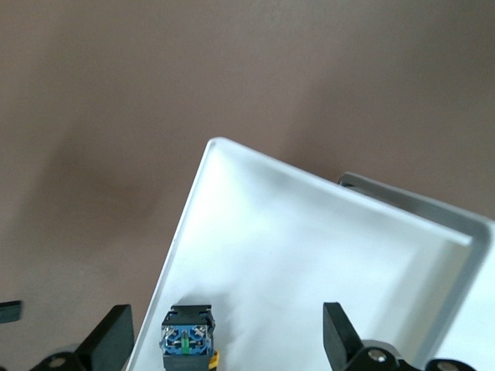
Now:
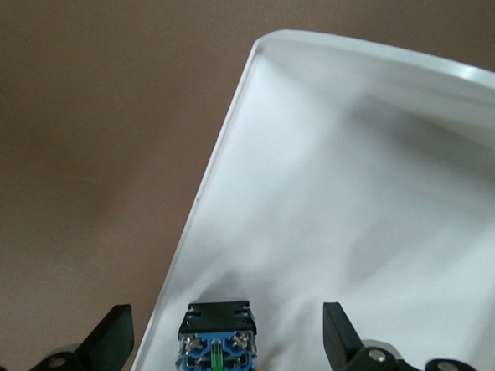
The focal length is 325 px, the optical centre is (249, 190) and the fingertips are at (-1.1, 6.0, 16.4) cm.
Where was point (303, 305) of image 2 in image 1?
[248, 309]
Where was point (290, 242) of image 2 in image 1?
[238, 267]
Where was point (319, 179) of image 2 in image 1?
[258, 227]
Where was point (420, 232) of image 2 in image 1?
[329, 261]
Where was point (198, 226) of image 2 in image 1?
[176, 255]
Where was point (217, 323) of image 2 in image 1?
[186, 320]
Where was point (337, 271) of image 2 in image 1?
[271, 287]
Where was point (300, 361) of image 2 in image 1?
[247, 346]
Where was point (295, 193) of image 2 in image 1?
[241, 235]
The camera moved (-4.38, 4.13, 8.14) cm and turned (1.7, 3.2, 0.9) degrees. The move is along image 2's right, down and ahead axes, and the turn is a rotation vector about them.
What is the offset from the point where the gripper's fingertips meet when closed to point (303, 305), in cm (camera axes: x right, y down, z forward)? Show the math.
Same point in image 1: (248, 309)
Lens distortion: small
Without the rotation = (248, 309) rotated by (-1.7, -3.2, -0.9) degrees = (232, 320)
Parallax in x = 232 - 303 = -71 px
Pixels from centre = 232 - 249 = -17 px
Depth = (focal length * move right - pixels from centre * move ahead) / parallax = (325 * (-4.38) - (-17) * 8.14) / (-71) = (-1423.5 - (-138.38)) / (-71) = -1285.12 / (-71) = 18.1 cm
Right of the camera = (x - centre x) * depth / focal length = (303 - 249) * 18.1 / 325 = 3.0 cm
Down from the camera = (y - centre y) * depth / focal length = (305 - 190) * 18.1 / 325 = 6.4 cm
From the fingertips = (right, down, depth) - fingertips = (3.0, 6.4, 18.1) - (-1.1, 6.0, 16.4) = (4.1, 0.4, 1.7) cm
Between the fingers? no
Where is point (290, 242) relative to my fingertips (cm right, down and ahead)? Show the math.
Same point in image 1: (238, 267)
Lens distortion: small
Without the rotation = (238, 267) rotated by (-1.7, -3.2, -0.9) degrees = (221, 278)
Parallax in x = 221 - 290 = -69 px
Pixels from centre = 221 - 249 = -28 px
Depth = (focal length * move right - pixels from centre * move ahead) / parallax = (325 * (-4.38) - (-28) * 8.14) / (-69) = (-1423.5 - (-227.92)) / (-69) = -1195.58 / (-69) = 17.3 cm
Right of the camera = (x - centre x) * depth / focal length = (290 - 249) * 17.3 / 325 = 2.2 cm
Down from the camera = (y - centre y) * depth / focal length = (242 - 190) * 17.3 / 325 = 2.8 cm
From the fingertips = (right, down, depth) - fingertips = (2.2, 2.8, 17.3) - (-1.1, 6.0, 16.4) = (3.3, -3.2, 0.9) cm
Between the fingers? no
